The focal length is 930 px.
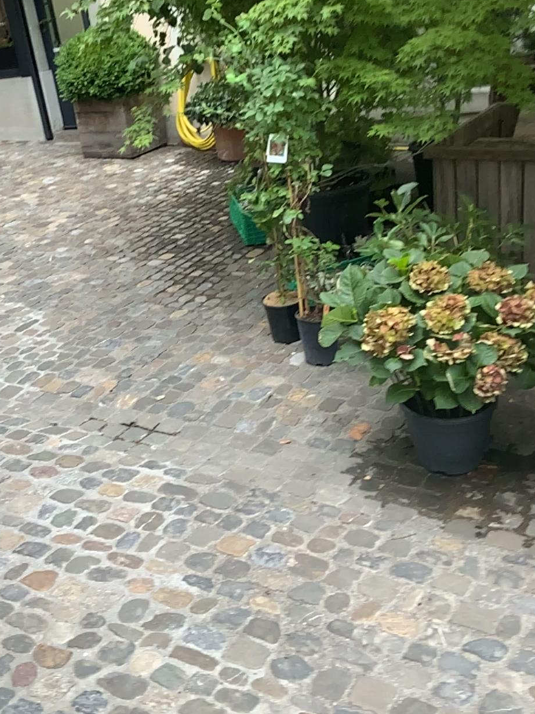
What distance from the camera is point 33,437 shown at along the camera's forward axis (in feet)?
11.7

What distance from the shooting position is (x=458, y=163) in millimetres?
4171

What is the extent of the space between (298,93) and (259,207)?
0.60m

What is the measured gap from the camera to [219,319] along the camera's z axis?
4497 millimetres

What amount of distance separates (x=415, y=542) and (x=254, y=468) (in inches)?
27.1

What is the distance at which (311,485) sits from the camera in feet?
10.0

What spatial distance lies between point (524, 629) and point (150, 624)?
95 cm

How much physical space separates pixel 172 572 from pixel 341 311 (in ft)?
3.05

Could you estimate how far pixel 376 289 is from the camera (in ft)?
9.74

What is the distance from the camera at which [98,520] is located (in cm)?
298

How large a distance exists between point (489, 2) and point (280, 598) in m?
2.59

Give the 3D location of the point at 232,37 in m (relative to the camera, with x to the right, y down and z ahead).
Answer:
(-0.14, -1.33, 3.79)

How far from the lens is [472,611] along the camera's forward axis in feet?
7.94

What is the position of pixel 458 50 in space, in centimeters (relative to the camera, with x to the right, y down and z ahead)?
(76, -121, 362)

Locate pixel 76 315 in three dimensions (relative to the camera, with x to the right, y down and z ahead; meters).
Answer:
(-0.98, -0.21, 4.74)

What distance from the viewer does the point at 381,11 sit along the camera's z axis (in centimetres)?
364

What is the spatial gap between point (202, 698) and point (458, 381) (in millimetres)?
1196

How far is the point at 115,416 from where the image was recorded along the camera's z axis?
368 centimetres
